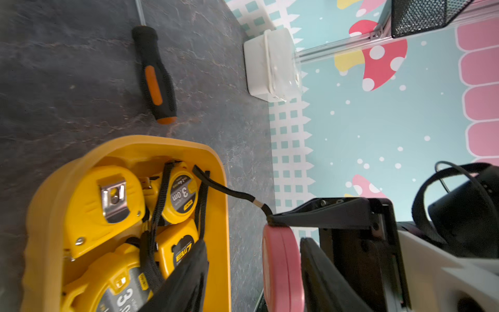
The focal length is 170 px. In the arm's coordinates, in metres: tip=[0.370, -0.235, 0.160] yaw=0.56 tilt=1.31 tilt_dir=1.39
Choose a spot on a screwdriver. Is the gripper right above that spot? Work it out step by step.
Screwdriver: at (156, 83)
Going straight down, the gripper lands at: (110, 239)
Error right in the image ≈ 0.008 m
Error up in the image ≈ 0.141 m
Image right, in the arm's axes = (cos(yaw), sin(yaw)) = (cos(0.56), sin(0.56)) = (0.847, 0.531)
Image up, in the arm's axes = (-sin(yaw), cos(yaw)) = (-0.531, 0.847)
Move = error right · image right + error up · image up = 0.008 · (0.847, 0.531) + 0.141 · (-0.531, 0.847) = (-0.068, 0.124) m
Target = tip + move = (0.370, -0.235) + (-0.068, 0.124) = (0.302, -0.111) m
Distance to move = √((-0.068)² + 0.124²) = 0.141 m
Lined up (within 0.02 m)? 0.141 ≥ 0.02, so no
